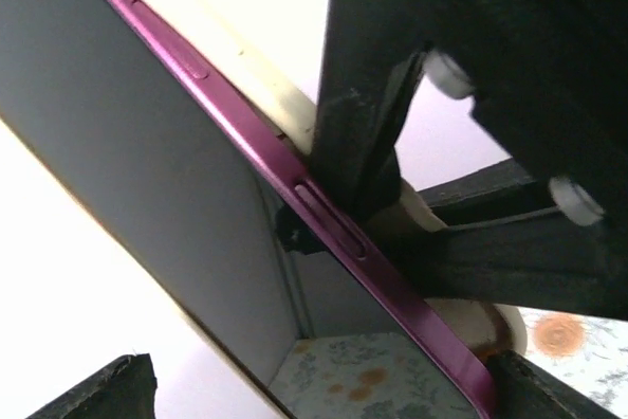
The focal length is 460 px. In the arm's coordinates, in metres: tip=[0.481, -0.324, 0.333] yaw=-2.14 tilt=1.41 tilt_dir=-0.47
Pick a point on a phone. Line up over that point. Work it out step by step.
Phone: at (244, 189)
Spot straight below the gripper: (339, 401)
Offset right in the picture ~ 0.010 m (as if seen from straight overhead; perspective puts the point's pixel left of the landing spot)
Offset up in the picture ~ 0.012 m
Picture right, in the arm's axes = (cos(yaw), sin(yaw)) = (cos(-2.14), sin(-2.14)) = (-0.539, -0.842)
Picture up, in the arm's axes = (-sin(yaw), cos(yaw)) = (0.842, -0.539)
Move = offset right * picture right + offset up * picture up = 0.010 * (-0.539, -0.842) + 0.012 * (0.842, -0.539) = (0.005, -0.015) m
Target = tip + move = (0.481, -0.324) + (0.005, -0.015) = (0.486, -0.339) m
Distance to move = sqrt(0.005**2 + (-0.015)**2) = 0.016 m
Lined up before moving (within 0.02 m)? 0.016 < 0.02, so yes
